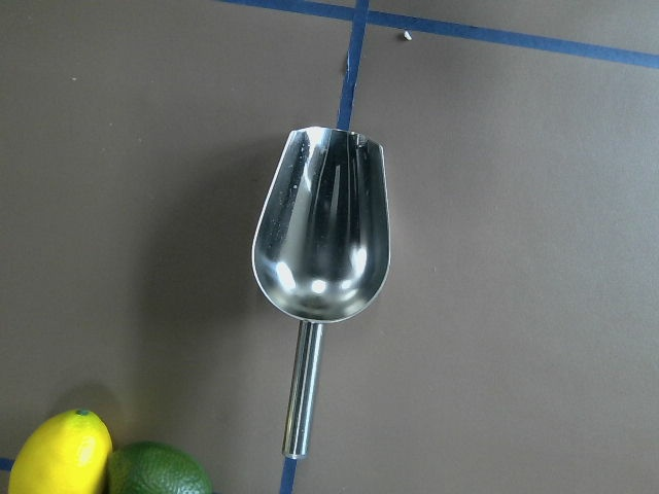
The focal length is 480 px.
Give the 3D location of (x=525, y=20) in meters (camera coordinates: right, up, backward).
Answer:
(0.153, 0.178, -0.374)

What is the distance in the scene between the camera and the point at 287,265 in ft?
1.130

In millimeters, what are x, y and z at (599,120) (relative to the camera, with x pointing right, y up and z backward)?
(213, 99, -377)

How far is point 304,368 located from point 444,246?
147 mm

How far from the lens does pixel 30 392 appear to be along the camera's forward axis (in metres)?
0.386

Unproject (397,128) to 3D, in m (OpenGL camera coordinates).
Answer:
(0.053, 0.093, -0.377)

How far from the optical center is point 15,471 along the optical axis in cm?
33.5

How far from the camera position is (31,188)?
38.0 centimetres

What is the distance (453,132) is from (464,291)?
12.8 cm

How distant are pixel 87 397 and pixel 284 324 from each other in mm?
171

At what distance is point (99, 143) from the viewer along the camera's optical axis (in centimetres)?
37.9

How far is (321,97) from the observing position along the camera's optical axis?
37.7 cm

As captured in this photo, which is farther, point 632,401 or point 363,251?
point 632,401

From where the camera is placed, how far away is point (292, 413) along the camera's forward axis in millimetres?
331

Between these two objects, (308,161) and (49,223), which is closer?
(308,161)

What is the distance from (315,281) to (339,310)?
0.089 feet

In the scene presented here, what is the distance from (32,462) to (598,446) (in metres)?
0.432

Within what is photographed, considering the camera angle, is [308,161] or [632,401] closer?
[308,161]

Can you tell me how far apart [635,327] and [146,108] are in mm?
429

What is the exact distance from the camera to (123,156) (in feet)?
1.244

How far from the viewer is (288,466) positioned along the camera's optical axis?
0.388 m
